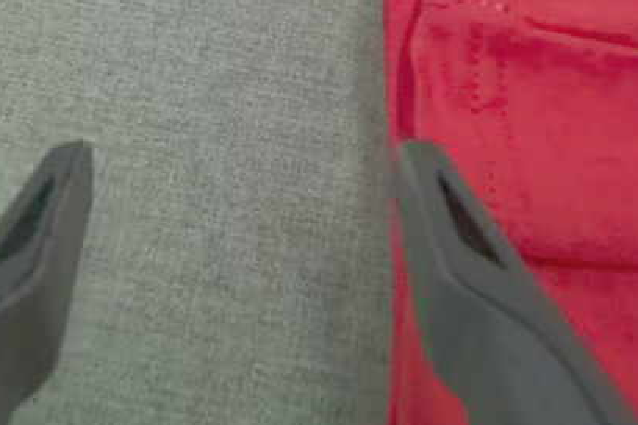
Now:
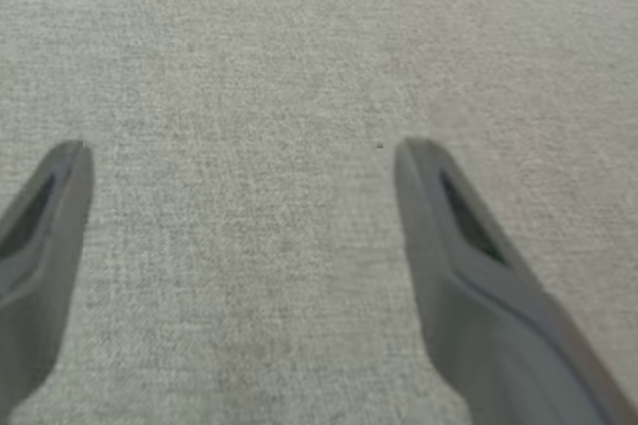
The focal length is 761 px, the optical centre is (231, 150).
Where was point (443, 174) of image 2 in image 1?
on the gripper
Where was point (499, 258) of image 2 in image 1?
on the gripper
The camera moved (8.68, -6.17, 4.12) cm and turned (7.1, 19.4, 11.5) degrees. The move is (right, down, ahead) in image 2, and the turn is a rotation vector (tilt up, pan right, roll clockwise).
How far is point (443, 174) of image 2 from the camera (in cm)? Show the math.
Same point in image 1: it moves with the camera, so can't triangulate
Depth by eye ≈ 9.5 cm
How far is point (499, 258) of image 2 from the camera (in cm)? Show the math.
Same point in image 1: it moves with the camera, so can't triangulate
Depth by eye ≈ 8.2 cm
